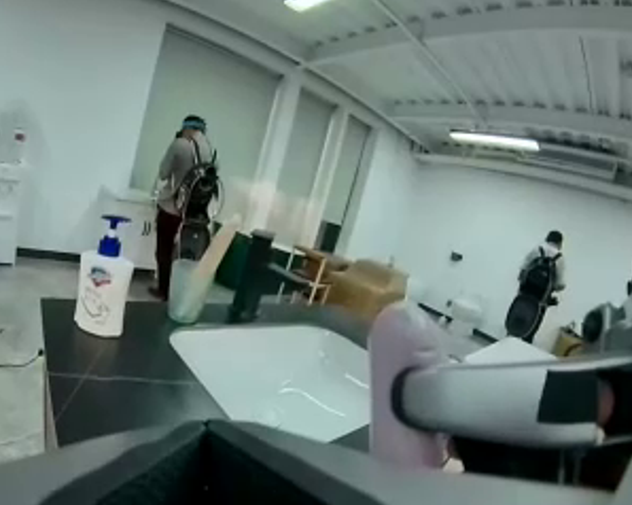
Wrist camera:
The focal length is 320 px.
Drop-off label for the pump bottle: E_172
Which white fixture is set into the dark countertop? Sink
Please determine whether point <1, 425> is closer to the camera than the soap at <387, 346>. No.
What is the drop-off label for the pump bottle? The drop-off label for the pump bottle is E_172.
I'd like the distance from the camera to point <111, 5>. 6 feet.
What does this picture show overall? A tilted view of a white-walled room with a sink in a dark countertop, a white pump bottle beside it, and two people wearing backpacks in the background.
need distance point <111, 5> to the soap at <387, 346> 11 feet.
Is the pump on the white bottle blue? Yes, it's blue.
